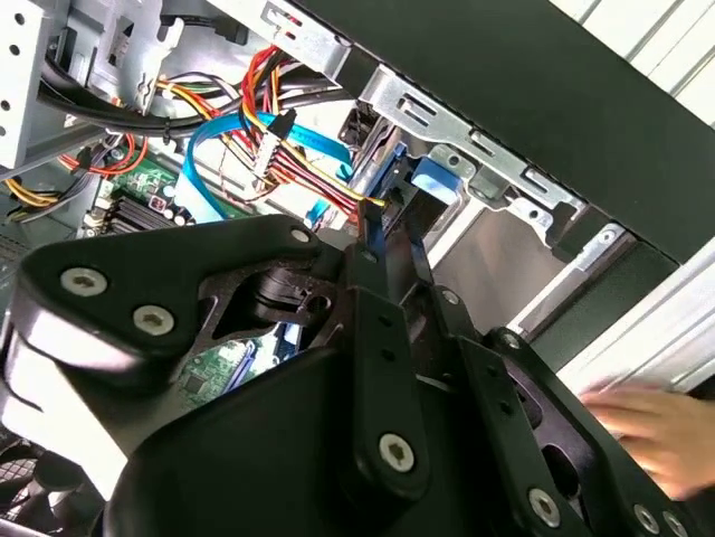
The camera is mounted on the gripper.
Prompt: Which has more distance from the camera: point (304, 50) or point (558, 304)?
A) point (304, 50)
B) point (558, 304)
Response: B

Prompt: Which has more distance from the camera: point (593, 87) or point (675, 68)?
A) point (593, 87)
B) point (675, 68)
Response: B

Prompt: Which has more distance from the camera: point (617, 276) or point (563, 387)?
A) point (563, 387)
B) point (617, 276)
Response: B

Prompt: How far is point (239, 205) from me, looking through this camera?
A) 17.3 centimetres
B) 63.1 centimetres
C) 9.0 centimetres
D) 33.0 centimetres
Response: D

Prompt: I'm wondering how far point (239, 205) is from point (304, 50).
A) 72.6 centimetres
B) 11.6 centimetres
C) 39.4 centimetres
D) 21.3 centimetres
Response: D

